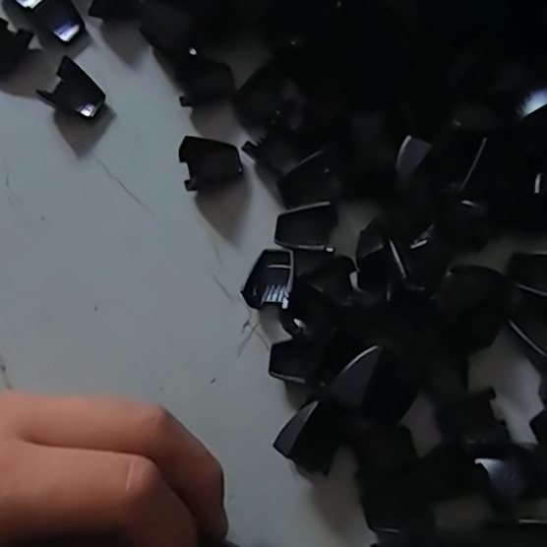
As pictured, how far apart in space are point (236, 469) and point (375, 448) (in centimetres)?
5.0

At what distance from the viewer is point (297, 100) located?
0.730 ft

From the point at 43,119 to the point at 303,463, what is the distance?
169 mm

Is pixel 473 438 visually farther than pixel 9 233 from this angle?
No

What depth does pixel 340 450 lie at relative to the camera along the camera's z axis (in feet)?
0.659

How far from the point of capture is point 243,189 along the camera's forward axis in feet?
0.735

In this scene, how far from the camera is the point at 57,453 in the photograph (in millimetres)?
150

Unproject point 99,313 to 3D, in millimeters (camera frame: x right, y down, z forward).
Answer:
(-65, 15, 215)

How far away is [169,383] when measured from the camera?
0.209 meters

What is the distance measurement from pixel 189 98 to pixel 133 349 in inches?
4.05

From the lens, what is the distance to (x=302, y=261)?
0.213 metres

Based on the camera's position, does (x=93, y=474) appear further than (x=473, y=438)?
No

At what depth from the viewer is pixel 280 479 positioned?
201mm

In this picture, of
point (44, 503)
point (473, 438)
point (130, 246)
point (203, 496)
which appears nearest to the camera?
point (44, 503)

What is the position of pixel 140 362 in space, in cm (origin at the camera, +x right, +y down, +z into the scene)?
(-4.9, 3.3, 21.0)

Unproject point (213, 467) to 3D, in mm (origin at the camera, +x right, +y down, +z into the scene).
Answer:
(-18, 60, 176)

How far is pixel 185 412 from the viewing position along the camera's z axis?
0.680 ft

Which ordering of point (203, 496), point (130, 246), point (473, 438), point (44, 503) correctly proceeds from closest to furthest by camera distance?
1. point (44, 503)
2. point (203, 496)
3. point (473, 438)
4. point (130, 246)

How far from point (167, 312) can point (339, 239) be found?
2.81 inches

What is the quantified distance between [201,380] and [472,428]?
0.098 m

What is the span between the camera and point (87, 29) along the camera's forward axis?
238 mm

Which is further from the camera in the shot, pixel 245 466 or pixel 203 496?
pixel 245 466

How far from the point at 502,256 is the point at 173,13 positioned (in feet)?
0.517
